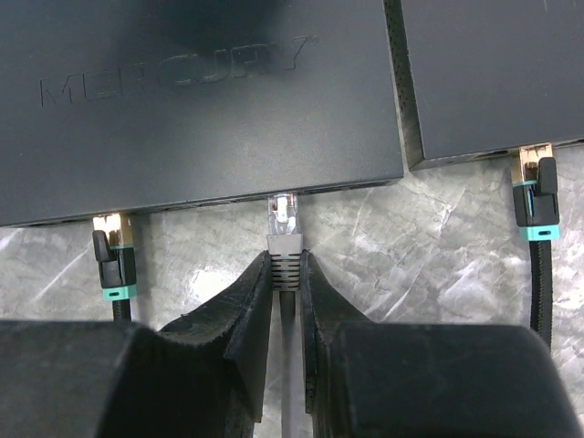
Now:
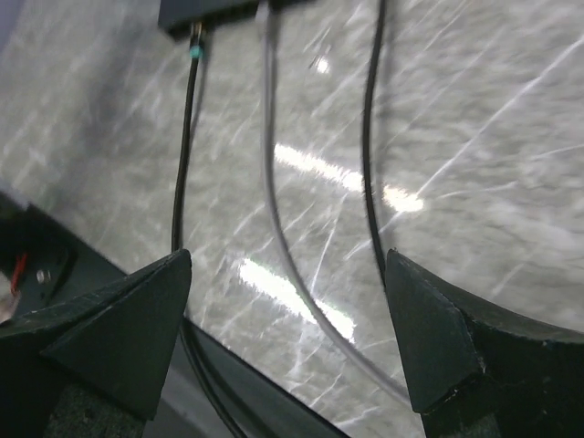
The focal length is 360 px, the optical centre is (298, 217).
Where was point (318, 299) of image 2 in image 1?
out of view
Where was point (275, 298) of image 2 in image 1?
out of view
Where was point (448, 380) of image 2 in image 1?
on the gripper
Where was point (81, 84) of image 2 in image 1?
out of view
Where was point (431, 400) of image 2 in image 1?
on the gripper
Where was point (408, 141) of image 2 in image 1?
out of view
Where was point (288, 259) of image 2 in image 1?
out of view
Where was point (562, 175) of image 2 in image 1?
out of view
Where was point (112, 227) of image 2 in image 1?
out of view
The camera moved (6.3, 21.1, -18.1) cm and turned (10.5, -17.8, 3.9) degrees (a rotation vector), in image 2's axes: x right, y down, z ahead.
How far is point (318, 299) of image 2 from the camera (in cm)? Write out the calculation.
Match in image 1: out of view, so can't triangulate
Estimated depth ≈ 25.9 cm
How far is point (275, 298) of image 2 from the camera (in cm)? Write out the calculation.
Match in image 1: out of view, so can't triangulate
Estimated depth ≈ 27.3 cm
